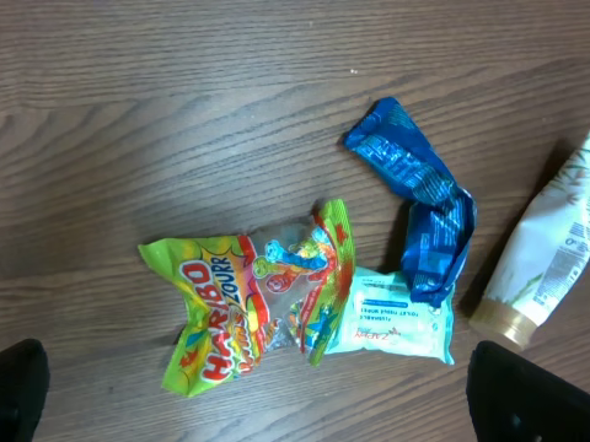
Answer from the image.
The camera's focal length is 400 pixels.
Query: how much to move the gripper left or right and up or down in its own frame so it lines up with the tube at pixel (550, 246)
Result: 26.8 cm right and 10.3 cm down
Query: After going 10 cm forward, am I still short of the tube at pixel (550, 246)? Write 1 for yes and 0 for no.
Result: 1
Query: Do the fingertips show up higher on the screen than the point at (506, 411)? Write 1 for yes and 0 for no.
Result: 1
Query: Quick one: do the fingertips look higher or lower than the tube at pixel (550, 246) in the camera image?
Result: lower
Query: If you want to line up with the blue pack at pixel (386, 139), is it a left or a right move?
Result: right
